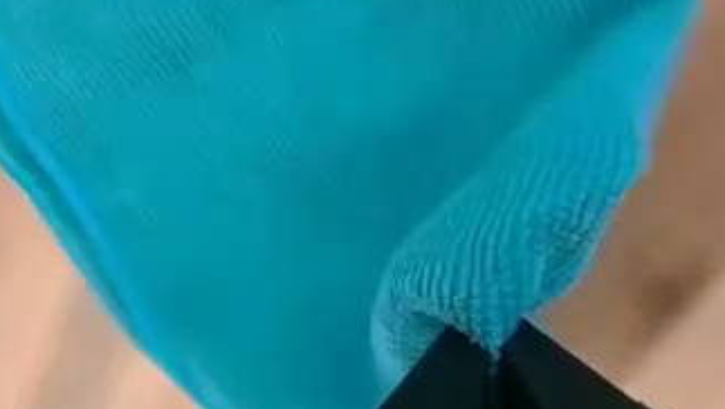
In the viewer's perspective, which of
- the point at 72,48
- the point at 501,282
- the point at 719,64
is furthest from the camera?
the point at 72,48

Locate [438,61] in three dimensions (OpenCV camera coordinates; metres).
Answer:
(0.016, -0.028, 0.146)

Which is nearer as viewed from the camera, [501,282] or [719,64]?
[501,282]

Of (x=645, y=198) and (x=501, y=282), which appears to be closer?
(x=501, y=282)

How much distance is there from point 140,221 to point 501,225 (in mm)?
97

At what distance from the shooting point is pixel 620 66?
12.9cm

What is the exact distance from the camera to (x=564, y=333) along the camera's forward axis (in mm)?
166

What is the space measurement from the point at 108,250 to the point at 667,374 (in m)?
0.14

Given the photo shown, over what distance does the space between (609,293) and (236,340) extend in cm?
9.0

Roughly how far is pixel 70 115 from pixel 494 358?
0.386ft

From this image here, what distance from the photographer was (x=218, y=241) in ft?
0.57

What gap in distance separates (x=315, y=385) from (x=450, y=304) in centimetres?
8.5

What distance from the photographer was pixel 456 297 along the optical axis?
10.3 centimetres

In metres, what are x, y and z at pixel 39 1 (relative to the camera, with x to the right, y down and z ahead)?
(-0.067, -0.042, 0.157)

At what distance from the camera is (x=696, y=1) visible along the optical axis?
5.13 inches

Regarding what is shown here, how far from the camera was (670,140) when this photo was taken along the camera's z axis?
0.14m

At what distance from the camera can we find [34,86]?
6.47 inches

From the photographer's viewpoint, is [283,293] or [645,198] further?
[283,293]

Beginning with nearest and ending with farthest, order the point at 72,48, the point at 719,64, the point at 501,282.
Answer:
the point at 501,282, the point at 719,64, the point at 72,48

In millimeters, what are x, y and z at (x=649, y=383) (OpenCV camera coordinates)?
(68, 42, 166)

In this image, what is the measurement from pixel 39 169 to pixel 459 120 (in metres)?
0.10

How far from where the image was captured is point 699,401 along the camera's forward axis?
164mm

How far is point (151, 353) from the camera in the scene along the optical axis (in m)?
0.19
